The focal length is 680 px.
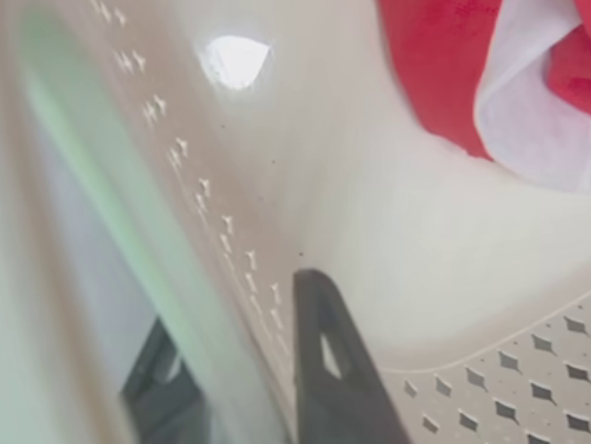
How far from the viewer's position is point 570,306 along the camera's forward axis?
27.6 centimetres

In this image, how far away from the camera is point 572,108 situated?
0.814 ft

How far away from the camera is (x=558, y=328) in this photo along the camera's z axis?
0.269m

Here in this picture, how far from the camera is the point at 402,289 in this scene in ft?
0.859

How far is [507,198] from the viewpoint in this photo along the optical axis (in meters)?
0.261
